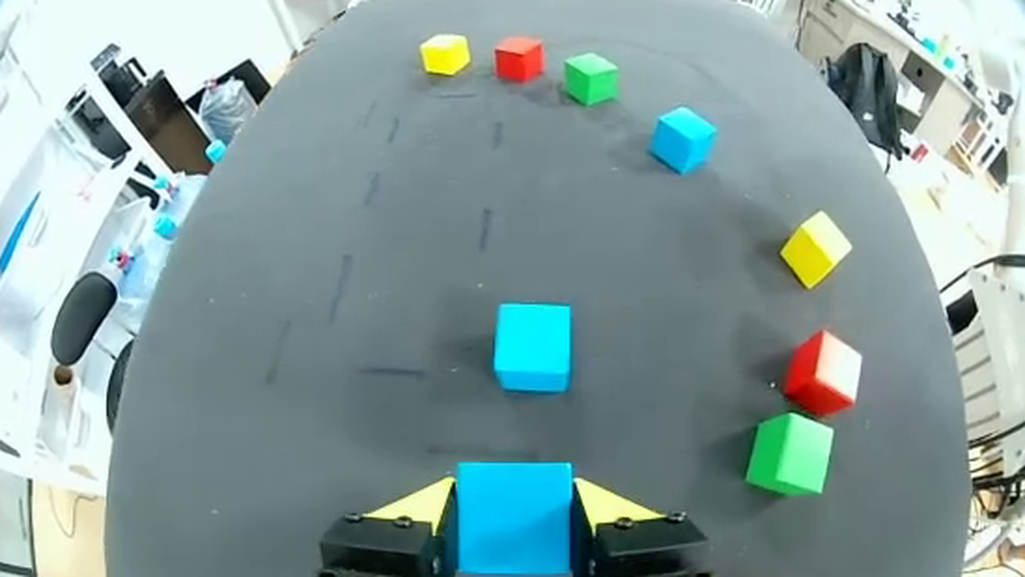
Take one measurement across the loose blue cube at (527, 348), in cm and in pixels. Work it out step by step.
Actual size ≈ 3.2 cm
Edges: (493, 348), (572, 348)
Size in the image = 572 - 493 = 79 px
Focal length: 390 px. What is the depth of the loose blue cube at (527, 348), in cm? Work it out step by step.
Depth = focal length · actual size / size in the image = 390 · 3.2 / 79 = 15.8 cm
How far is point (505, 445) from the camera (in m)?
0.174
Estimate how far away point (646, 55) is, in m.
0.300
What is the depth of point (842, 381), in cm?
13.9
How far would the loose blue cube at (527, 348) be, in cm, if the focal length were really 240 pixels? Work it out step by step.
Depth = focal length · actual size / size in the image = 240 · 3.2 / 79 = 9.7 cm
